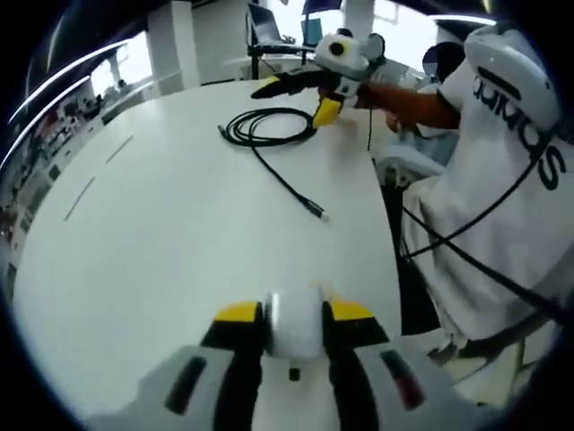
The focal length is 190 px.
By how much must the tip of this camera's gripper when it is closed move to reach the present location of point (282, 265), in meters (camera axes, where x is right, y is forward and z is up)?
(-0.004, 0.033, 0.007)

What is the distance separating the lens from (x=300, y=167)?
0.24m

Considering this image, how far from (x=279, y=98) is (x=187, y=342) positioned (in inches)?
20.84

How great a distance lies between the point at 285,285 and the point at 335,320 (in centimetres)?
7.0

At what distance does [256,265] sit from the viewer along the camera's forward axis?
157 millimetres

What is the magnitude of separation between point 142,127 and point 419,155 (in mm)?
843

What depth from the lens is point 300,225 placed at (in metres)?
0.18

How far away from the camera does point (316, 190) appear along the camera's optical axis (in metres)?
0.21

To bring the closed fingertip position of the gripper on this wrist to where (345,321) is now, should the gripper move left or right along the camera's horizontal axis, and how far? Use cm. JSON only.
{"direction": "right", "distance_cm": 3.0}

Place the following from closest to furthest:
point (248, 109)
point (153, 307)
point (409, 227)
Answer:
point (153, 307) < point (409, 227) < point (248, 109)

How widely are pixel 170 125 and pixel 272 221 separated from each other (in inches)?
16.08

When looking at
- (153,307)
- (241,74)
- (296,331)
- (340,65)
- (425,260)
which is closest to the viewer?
(296,331)

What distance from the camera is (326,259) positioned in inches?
6.33

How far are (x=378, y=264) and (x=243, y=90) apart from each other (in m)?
0.63

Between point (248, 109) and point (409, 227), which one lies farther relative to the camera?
point (248, 109)

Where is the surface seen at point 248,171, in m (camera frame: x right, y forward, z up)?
(-0.053, 0.234, 0.055)

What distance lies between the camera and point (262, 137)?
0.27m

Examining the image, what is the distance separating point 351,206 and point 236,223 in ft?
0.40

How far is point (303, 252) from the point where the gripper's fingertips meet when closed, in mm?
46

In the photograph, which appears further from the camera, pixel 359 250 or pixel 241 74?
pixel 241 74

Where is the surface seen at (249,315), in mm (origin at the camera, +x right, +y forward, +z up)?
(-22, 88, -53)

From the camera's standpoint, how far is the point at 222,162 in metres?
0.25

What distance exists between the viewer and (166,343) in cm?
10.5

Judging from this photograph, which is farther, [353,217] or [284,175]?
[284,175]

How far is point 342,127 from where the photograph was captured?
1.052 feet

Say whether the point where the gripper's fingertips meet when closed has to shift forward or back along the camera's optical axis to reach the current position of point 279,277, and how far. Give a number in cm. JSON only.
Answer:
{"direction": "forward", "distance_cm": 2.6}

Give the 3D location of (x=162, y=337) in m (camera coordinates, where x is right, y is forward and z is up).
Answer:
(-0.110, 0.108, -0.105)
